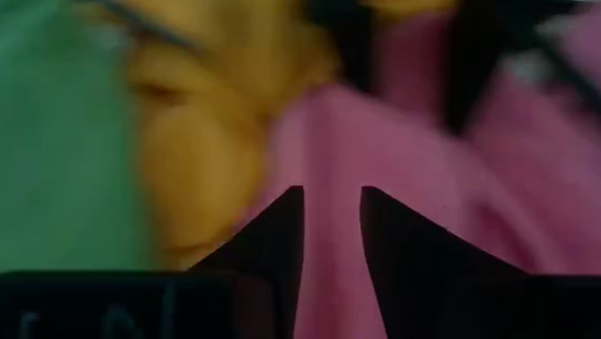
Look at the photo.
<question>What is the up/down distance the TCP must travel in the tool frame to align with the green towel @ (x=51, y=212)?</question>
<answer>The end-effector-frame vertical offset from the gripper line to the green towel @ (x=51, y=212) comes out to 0.7 cm down.</answer>
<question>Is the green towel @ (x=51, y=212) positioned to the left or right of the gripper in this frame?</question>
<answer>With the gripper as reference, the green towel @ (x=51, y=212) sits to the left.</answer>
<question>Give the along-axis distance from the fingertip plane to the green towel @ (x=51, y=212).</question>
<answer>The axial distance from the jaws to the green towel @ (x=51, y=212) is 0.7 cm.</answer>
